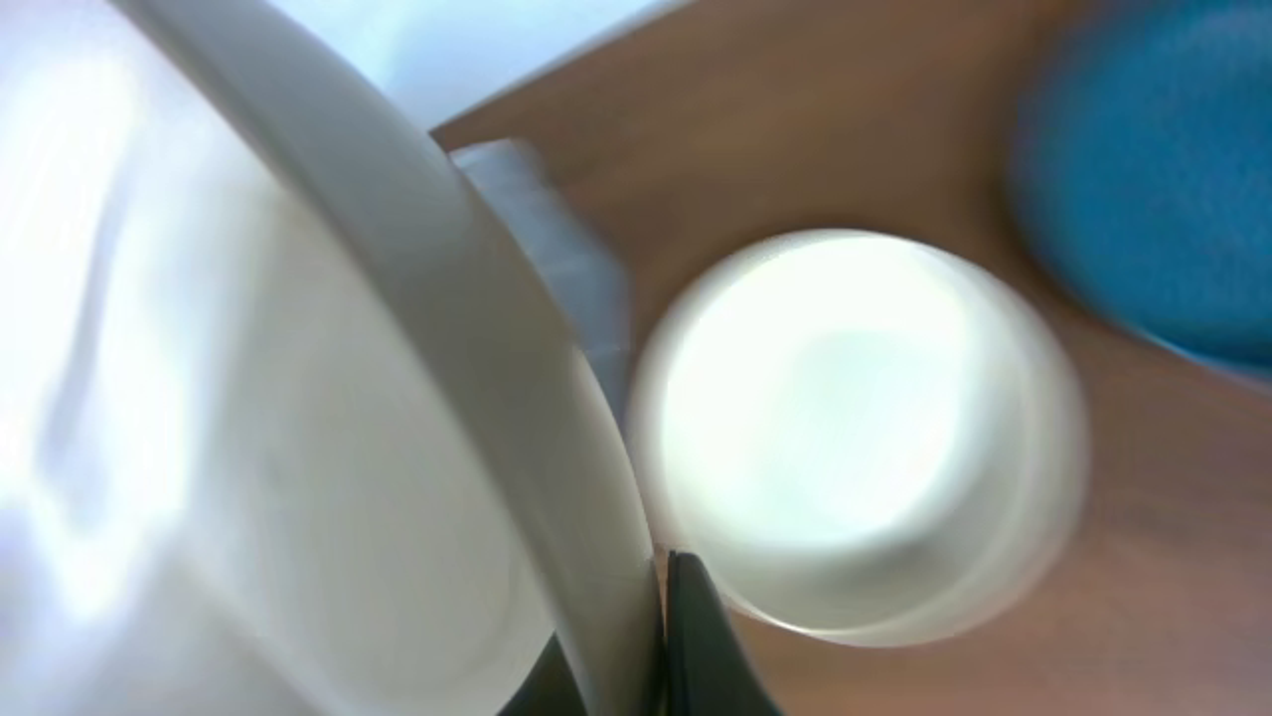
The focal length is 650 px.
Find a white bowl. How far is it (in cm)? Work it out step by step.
Location: (859, 428)
Edges: (642, 365), (1075, 509)
Apparent size = sqrt((1075 - 642)^2 + (509 - 365)^2) = 456 px
Actual size: about 25.2 cm
Depth = focal length * actual size / apparent size = 650 * 25.2 / 456 = 35.9 cm
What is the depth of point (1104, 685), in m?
0.287
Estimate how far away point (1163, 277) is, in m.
0.307
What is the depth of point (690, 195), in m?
0.448
